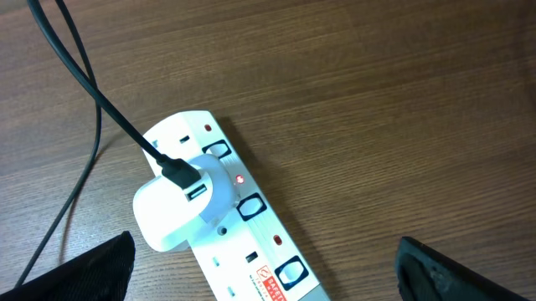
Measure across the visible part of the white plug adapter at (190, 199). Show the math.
True size: about 6.7 cm
Opposite edges: (142, 232), (228, 174)
Size in the image = sqrt((228 - 142)^2 + (232 - 174)^2) = 104 px
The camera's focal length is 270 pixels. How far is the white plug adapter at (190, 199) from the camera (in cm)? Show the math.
Distance = focal length * true size / size in the image = 270 * 6.7 / 104 = 17.4 cm
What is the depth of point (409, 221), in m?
0.208
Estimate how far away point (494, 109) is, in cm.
22.9
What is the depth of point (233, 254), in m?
0.191
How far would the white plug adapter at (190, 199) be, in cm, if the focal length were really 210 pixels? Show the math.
Distance = focal length * true size / size in the image = 210 * 6.7 / 104 = 13.5 cm
